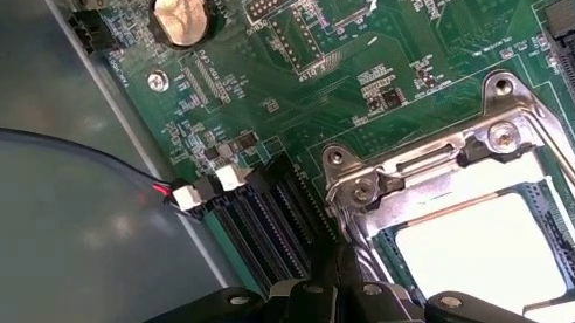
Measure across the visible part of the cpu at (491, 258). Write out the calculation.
Physical size ≈ 4.2 cm
Endpoints: (421, 289), (544, 235)
Size in pixels = √((544 - 421)² + (289 - 235)²) = 134 px
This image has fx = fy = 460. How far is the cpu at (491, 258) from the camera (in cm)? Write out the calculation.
Depth = focal length · physical size / size in pixels = 460 · 4.2 / 134 = 14.4 cm
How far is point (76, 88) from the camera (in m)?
0.16
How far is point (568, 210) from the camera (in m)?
0.14
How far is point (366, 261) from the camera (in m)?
0.16
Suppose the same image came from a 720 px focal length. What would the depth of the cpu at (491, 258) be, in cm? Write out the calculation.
Depth = focal length · physical size / size in pixels = 720 · 4.2 / 134 = 22.6 cm
